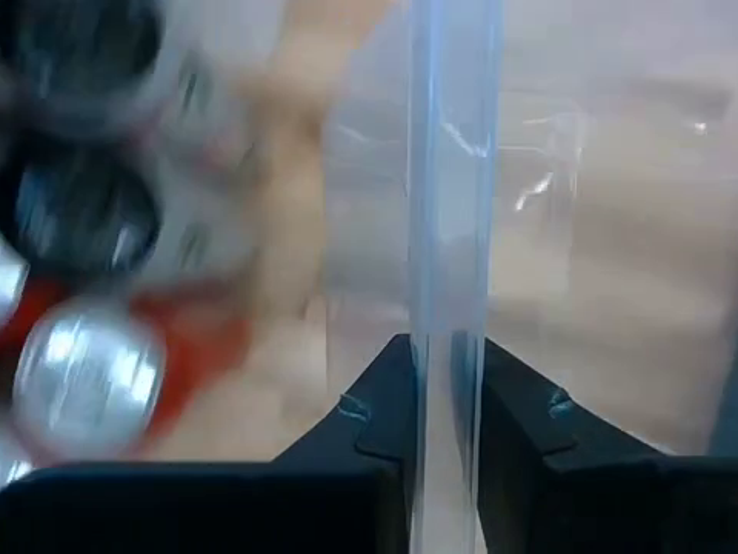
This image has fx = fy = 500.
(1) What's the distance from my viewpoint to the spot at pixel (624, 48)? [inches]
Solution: Estimated at 10.2 inches.
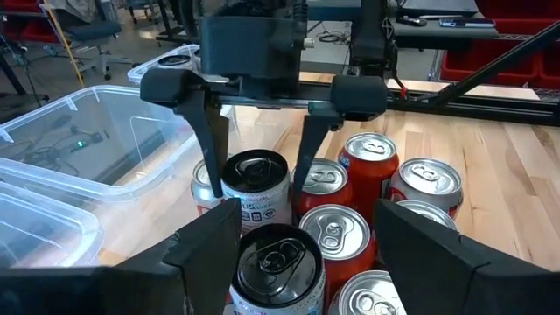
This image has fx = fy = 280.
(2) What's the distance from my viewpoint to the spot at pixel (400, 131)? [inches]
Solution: Estimated at 21.6 inches.
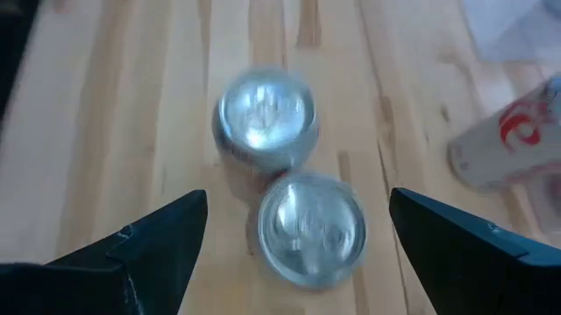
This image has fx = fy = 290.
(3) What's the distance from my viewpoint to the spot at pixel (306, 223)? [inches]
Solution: Estimated at 5.6 inches.
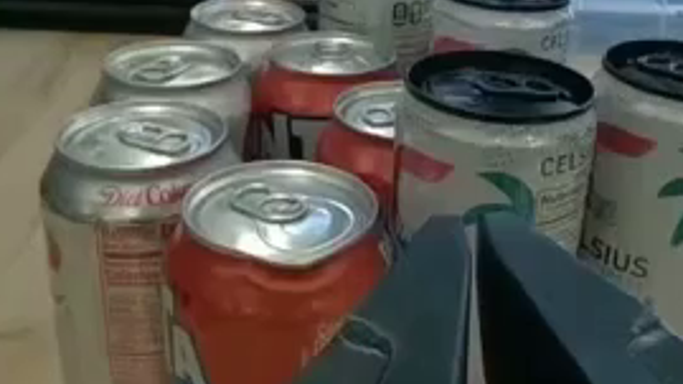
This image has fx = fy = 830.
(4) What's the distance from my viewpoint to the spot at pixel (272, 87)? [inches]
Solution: Estimated at 13.5 inches.
